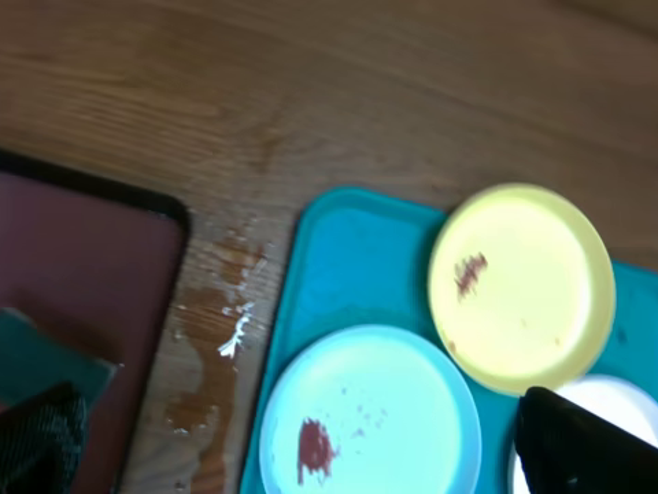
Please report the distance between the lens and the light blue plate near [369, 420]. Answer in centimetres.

about 37.5 cm

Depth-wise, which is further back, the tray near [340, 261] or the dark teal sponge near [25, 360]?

the tray

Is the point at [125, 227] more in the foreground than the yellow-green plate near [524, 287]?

yes

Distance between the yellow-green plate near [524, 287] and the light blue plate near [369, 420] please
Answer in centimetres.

about 19.1 cm

